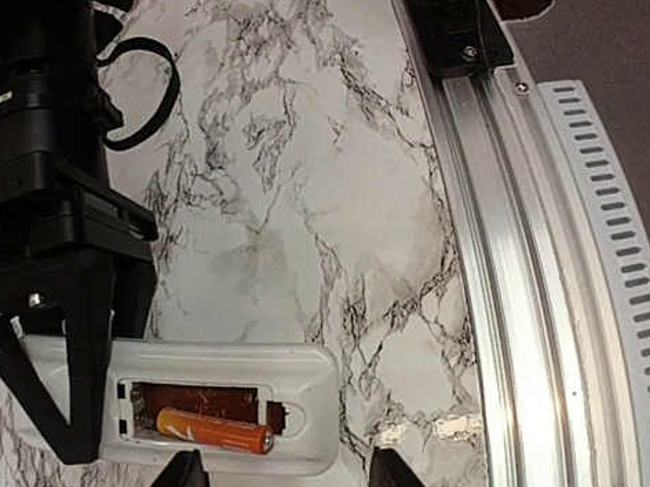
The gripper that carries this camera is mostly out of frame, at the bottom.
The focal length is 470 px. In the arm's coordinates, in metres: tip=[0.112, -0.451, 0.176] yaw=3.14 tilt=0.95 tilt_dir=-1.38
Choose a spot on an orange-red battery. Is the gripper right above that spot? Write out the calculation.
Orange-red battery: at (222, 434)
Where the gripper would land: (335, 468)
Error right in the image ≈ -0.035 m
Error up in the image ≈ 0.013 m
Image right, in the arm's axes = (cos(yaw), sin(yaw)) = (cos(3.14), sin(3.14)) = (-1.000, 0.002)
Image up, in the arm's axes = (-sin(yaw), cos(yaw)) = (-0.002, -1.000)
Move = error right · image right + error up · image up = -0.035 · (-1.000, 0.002) + 0.013 · (-0.002, -1.000) = (0.035, -0.013) m
Target = tip + move = (0.112, -0.451) + (0.035, -0.013) = (0.147, -0.464) m
Length of the move = √(0.035² + (-0.013)²) = 0.037 m
Lined up (within 0.02 m)? 0.037 ≥ 0.02, so no
